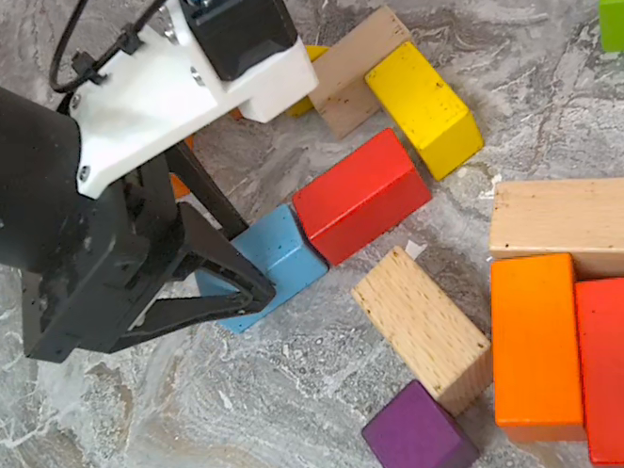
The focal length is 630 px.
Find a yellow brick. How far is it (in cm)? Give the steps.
Pixel: (426, 109)
Endpoints: (388, 54), (463, 161)
Span in pixels = sqrt((463 - 388)^2 + (161 - 54)^2) = 131 px
True span ≈ 6.5 cm
Distance = focal length * true span / span in pixels = 630 * 6.5 / 131 = 31.3 cm
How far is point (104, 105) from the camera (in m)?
0.224
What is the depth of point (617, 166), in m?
0.274
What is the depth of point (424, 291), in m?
0.256
